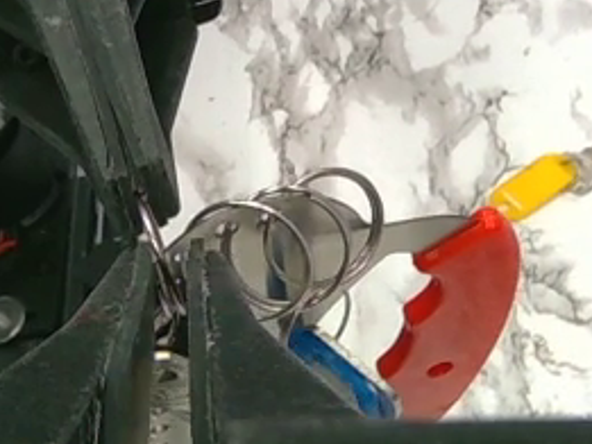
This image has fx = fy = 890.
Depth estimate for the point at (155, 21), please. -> 20.6 cm or so.
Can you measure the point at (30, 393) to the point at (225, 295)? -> Straight line: 3.8 cm.
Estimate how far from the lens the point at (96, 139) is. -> 15.1 cm.
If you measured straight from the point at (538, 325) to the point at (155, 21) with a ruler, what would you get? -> Close to 28.8 cm.
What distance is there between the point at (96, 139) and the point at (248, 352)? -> Roughly 6.6 cm.
